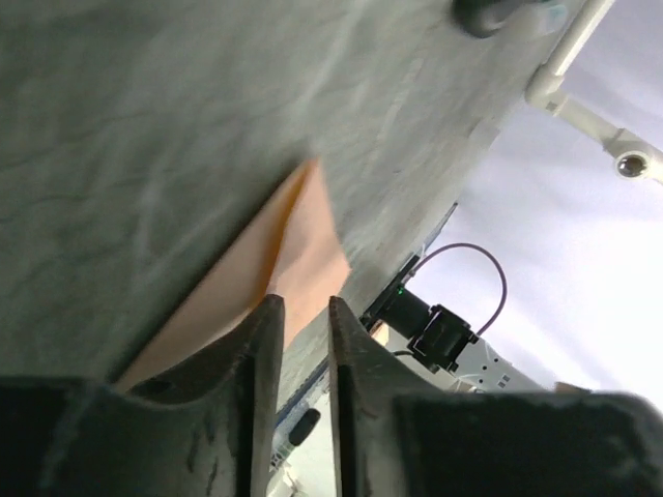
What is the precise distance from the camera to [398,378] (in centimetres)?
8.1

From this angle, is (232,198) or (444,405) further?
(232,198)

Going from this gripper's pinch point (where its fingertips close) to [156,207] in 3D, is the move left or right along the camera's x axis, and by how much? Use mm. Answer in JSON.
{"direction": "left", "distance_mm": 22}

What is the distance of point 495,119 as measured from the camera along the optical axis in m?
0.50

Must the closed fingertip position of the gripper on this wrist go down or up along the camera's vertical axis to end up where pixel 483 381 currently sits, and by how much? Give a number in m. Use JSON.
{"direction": "down", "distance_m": 0.161}

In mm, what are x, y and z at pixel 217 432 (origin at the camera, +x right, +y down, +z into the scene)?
(-19, 30, 72)

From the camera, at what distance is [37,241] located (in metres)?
0.06

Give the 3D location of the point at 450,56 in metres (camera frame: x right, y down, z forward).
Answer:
(0.047, -0.076, 0.179)

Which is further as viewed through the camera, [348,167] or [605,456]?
[348,167]

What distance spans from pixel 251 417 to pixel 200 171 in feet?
0.19

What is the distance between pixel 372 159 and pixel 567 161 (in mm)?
691

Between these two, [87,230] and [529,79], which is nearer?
[87,230]

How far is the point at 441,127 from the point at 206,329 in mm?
187

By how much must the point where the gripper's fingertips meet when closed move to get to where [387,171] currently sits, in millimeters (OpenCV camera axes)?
(35, -54, 60)

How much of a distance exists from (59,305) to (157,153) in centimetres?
3.0

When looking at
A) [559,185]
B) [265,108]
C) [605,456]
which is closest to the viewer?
[605,456]

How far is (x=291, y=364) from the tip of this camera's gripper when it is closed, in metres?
0.20

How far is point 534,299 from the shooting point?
88.9cm

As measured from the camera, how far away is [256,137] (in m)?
0.09

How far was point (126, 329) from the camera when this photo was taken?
94 mm

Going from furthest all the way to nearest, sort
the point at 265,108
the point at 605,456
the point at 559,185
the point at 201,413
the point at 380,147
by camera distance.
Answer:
the point at 559,185
the point at 380,147
the point at 265,108
the point at 201,413
the point at 605,456

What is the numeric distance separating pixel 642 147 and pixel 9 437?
64.4cm

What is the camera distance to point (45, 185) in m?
0.06

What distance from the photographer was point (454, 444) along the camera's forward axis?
0.111 ft

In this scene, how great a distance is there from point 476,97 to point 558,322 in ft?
2.40

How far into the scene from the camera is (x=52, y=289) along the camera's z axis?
0.07 metres

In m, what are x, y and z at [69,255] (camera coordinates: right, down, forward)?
(-0.040, 0.001, 0.067)
